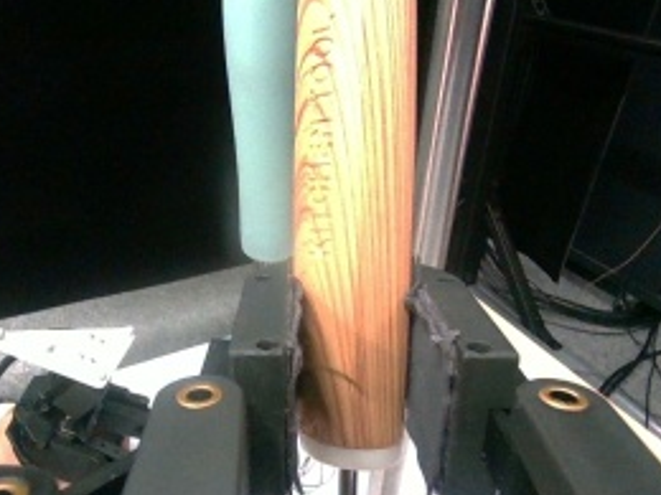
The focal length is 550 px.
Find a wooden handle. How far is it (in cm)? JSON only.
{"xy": [357, 13], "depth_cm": 9.3}
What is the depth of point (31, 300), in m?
1.38
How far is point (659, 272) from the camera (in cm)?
143.7
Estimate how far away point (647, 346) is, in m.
1.49
